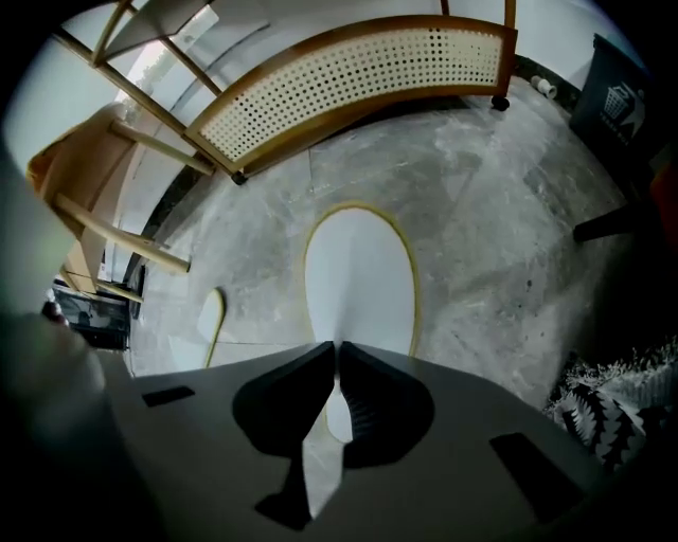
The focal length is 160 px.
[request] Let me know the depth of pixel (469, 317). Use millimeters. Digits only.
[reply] 145
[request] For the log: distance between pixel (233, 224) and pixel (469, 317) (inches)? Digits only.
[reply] 18.1
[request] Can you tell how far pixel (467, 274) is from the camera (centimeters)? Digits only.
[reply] 15.6
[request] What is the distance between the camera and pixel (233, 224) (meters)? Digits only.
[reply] 0.329
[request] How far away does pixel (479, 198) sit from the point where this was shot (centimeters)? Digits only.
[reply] 16.8
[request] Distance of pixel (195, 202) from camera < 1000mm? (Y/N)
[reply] Y
